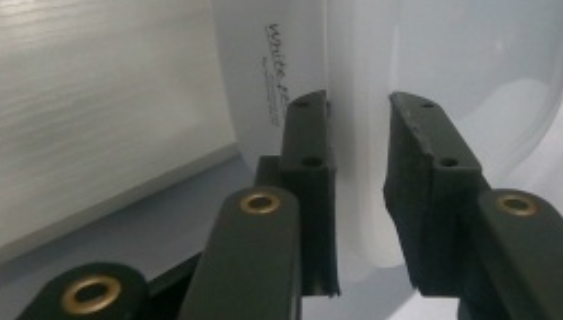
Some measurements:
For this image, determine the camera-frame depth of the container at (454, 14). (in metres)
Looks like 0.139 m.
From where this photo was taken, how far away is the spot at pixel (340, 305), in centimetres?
Its depth is about 17.0 cm.
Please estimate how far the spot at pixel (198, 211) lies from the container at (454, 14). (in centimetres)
It's about 11.1 cm.
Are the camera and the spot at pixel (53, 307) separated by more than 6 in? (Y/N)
N
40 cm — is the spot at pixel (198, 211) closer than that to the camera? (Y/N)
Y
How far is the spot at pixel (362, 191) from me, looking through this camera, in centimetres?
11.3 cm.
